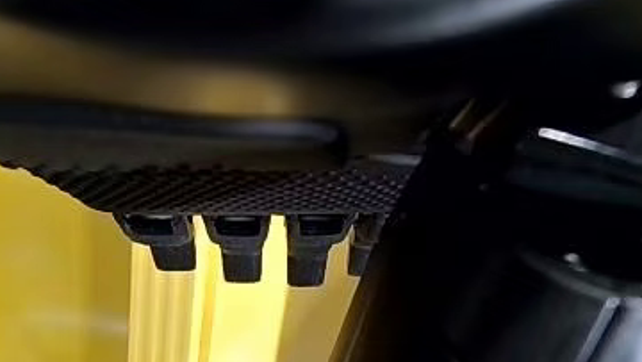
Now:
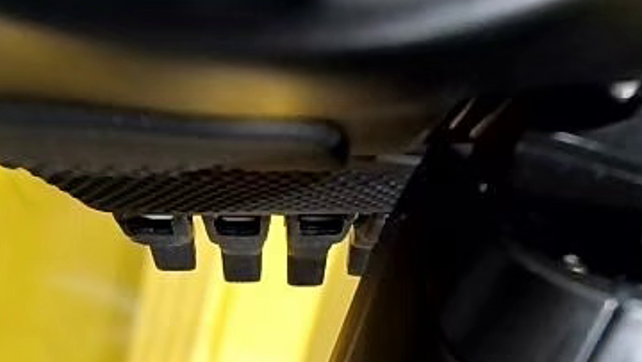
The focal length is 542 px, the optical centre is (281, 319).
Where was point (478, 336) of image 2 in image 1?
on the gripper
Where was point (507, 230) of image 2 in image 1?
on the gripper
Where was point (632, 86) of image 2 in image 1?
on the gripper
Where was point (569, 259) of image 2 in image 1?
on the gripper
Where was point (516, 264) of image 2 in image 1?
on the gripper
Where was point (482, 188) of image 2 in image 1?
on the gripper
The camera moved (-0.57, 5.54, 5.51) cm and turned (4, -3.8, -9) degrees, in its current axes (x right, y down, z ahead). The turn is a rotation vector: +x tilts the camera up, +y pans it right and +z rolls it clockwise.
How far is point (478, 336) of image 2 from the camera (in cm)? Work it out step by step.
In image 1: it moves with the camera, so can't triangulate
Depth by eye ≈ 6.8 cm
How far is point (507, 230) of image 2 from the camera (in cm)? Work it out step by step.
In image 1: it moves with the camera, so can't triangulate
Depth by eye ≈ 6.2 cm
